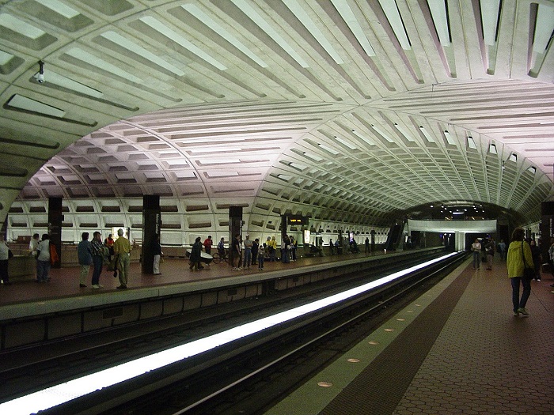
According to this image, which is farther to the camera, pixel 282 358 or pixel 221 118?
pixel 221 118

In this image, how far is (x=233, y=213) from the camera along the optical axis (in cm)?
2241

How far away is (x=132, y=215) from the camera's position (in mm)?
32656

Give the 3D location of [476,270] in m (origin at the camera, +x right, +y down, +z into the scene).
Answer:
(10.16, 3.22, 24.89)

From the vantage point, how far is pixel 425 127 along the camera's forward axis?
21.5 meters

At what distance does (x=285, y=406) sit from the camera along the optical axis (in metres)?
5.07

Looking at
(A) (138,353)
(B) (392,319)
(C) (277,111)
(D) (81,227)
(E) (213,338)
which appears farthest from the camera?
(D) (81,227)

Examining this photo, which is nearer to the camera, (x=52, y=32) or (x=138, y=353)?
(x=138, y=353)

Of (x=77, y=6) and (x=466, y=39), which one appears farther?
(x=466, y=39)

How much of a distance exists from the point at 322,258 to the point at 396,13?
22.3m

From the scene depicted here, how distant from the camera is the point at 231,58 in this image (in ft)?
43.6

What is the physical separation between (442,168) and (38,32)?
27.6 meters

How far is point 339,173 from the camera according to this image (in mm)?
33781

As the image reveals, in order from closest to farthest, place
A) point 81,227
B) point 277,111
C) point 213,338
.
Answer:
1. point 213,338
2. point 277,111
3. point 81,227

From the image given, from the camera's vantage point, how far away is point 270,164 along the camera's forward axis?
26.7 metres

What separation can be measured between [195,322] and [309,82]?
329 inches

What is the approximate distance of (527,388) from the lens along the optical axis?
17.4 feet

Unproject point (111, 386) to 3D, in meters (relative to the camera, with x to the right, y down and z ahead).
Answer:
(-1.60, 1.74, 4.75)

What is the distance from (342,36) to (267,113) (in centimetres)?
770

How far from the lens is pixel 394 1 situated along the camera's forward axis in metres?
10.3

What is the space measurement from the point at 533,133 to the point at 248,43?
12250 millimetres

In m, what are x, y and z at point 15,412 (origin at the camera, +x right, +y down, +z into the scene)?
(-2.08, 1.63, 3.89)

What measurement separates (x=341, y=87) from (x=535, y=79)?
19.3ft
